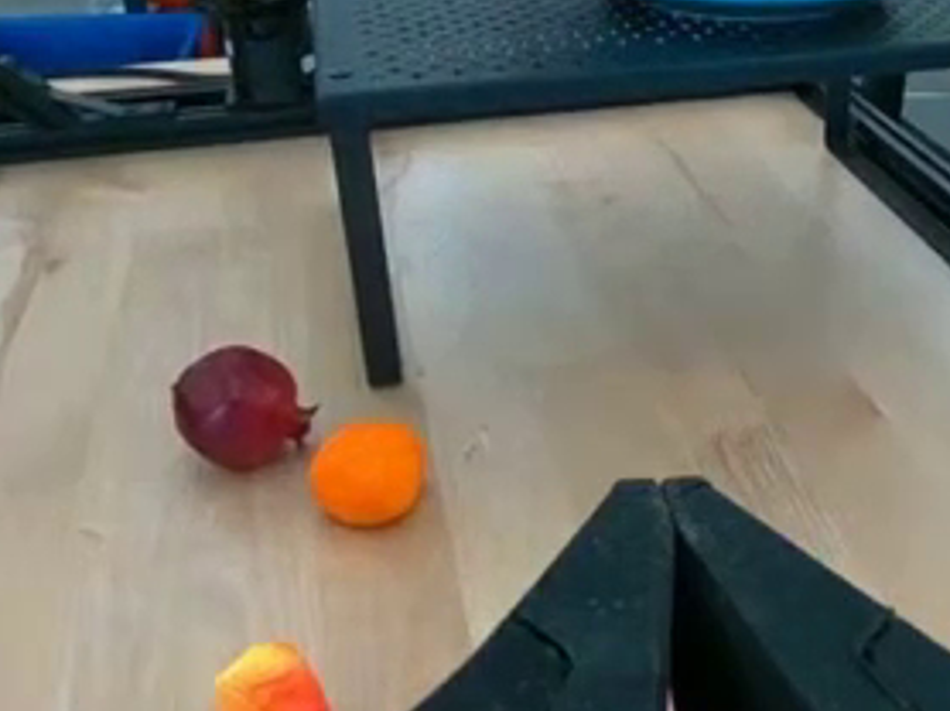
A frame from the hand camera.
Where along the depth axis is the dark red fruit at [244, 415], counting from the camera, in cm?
Roughly 42.3 cm.
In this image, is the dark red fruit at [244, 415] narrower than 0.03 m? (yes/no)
No.
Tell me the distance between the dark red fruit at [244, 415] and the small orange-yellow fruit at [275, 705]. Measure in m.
Roughly 0.134 m.
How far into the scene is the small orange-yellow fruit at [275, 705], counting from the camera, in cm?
Roughly 31.9 cm.
